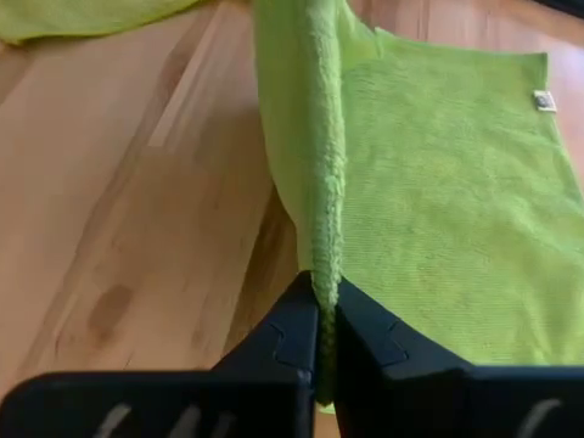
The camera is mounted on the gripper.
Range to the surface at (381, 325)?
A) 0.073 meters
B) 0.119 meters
A
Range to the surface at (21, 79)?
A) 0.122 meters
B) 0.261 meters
B
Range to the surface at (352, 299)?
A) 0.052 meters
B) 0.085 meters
B
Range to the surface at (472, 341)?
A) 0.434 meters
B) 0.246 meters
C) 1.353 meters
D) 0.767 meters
B
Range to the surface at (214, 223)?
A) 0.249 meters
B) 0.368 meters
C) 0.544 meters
A
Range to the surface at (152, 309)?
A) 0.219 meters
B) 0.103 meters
A
